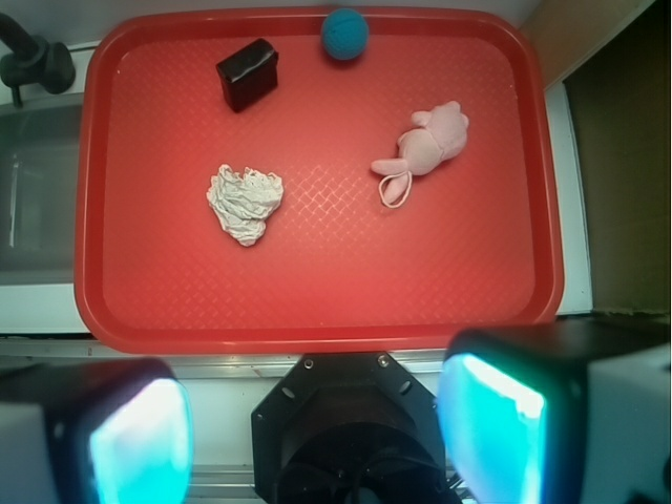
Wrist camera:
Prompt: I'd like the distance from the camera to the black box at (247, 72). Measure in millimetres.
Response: 265 millimetres

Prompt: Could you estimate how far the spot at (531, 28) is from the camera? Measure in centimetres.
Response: 30.3 centimetres

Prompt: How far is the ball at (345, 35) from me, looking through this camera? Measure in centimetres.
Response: 27.9 centimetres

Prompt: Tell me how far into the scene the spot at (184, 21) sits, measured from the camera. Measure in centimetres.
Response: 29.7 centimetres

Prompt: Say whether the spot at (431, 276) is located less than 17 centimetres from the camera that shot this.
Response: no

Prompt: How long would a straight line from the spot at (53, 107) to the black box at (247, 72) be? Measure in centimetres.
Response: 19.8 centimetres

